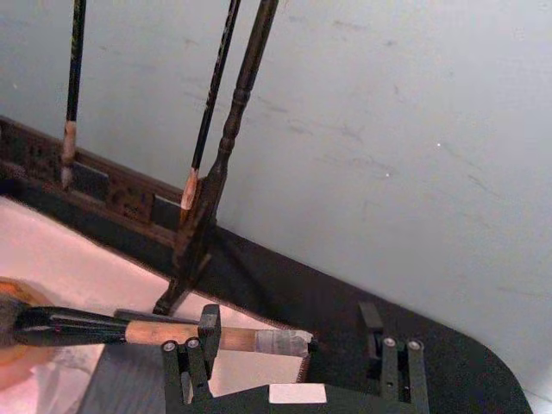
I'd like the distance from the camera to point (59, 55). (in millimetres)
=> 471 millimetres
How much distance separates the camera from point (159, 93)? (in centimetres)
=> 45 centimetres
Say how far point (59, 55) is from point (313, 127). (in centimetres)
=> 37 centimetres
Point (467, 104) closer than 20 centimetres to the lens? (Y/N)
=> N
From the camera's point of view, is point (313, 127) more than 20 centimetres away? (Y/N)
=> Y
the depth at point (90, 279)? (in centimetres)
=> 32 centimetres
